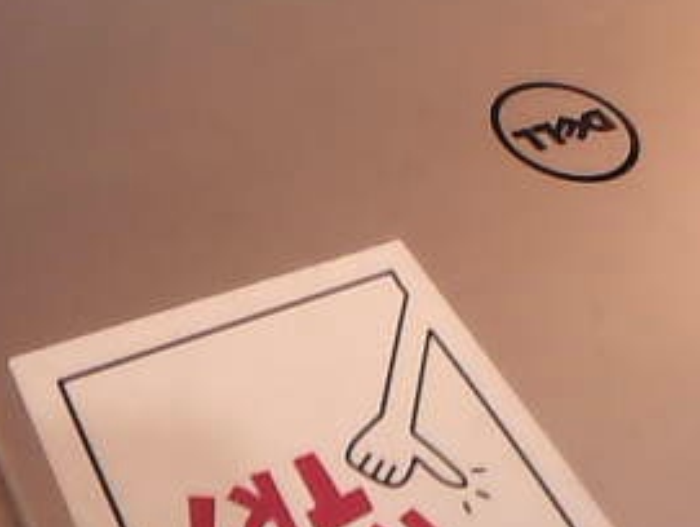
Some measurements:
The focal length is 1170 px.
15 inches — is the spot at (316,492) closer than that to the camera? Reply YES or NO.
YES
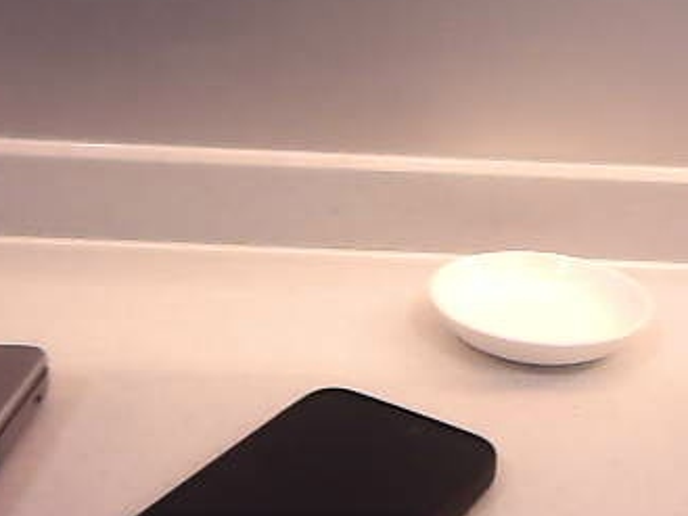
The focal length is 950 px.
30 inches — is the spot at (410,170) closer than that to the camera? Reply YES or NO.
YES
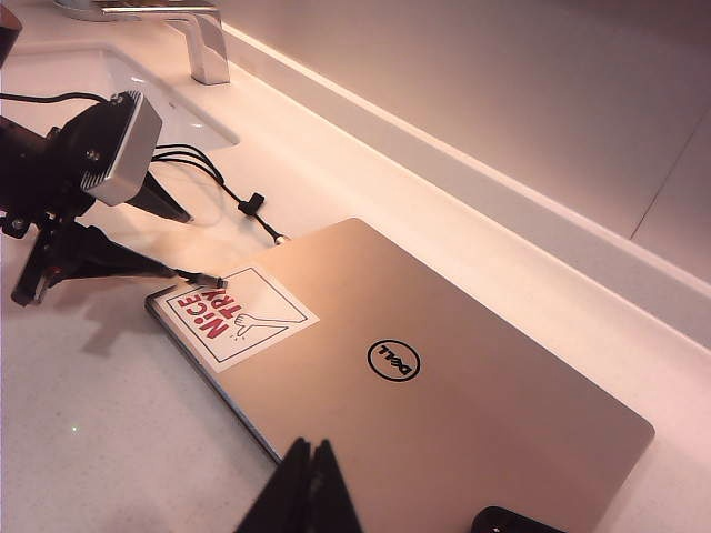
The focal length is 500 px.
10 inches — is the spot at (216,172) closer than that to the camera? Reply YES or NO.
NO
